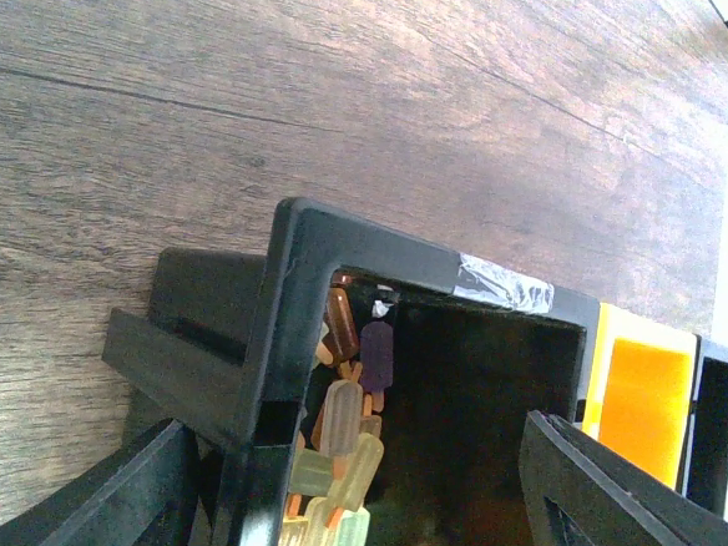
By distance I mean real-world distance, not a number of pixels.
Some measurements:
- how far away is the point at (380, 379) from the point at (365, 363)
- 0.4 inches
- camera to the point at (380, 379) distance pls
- 7.5 inches
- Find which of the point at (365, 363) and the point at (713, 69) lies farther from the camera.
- the point at (713, 69)
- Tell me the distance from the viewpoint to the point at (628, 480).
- 2.6 inches
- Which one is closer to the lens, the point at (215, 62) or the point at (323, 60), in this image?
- the point at (215, 62)
